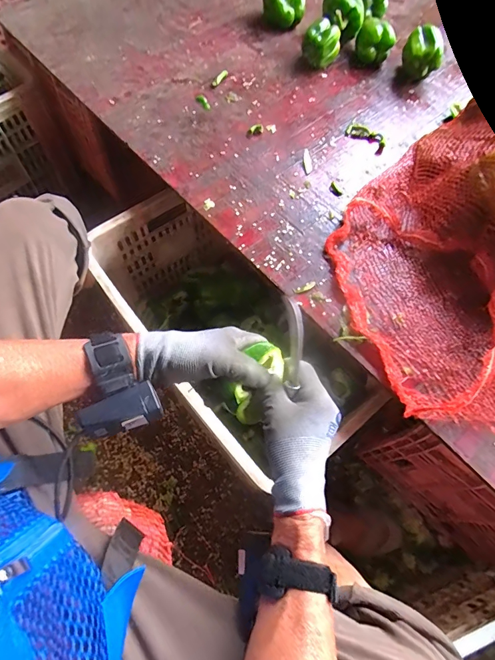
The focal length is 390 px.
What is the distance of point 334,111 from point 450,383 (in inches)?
20.70

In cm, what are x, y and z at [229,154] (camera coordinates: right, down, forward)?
(-2.9, -29.2, 64.4)

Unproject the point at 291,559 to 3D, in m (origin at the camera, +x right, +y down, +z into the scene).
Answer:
(0.037, 0.193, 0.325)

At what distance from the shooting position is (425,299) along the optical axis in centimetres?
55.0

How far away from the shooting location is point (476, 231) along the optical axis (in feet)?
1.765

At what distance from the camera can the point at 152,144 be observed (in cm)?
65.4

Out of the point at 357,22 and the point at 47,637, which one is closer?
the point at 47,637

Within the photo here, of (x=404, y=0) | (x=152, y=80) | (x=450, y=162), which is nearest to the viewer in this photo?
(x=450, y=162)

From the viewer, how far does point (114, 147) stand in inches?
37.17

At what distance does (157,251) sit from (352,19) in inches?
23.02

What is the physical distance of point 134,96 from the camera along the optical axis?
70.3 cm

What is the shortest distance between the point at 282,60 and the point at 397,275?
51.1 centimetres

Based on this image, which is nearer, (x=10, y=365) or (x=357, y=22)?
(x=10, y=365)

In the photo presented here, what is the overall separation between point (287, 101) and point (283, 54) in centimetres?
13.7

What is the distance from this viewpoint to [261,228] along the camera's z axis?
0.588m

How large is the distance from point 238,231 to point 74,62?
0.500 m

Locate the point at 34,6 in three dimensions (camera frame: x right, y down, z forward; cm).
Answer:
(-43.6, -66.2, 79.0)

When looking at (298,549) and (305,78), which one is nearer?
(298,549)

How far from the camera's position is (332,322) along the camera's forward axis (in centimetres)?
52.7

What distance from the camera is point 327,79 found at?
2.466 feet

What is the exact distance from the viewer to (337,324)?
1.725 feet

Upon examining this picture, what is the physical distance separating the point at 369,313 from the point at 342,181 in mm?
244

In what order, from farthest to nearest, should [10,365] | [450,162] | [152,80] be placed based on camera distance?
[152,80] → [450,162] → [10,365]
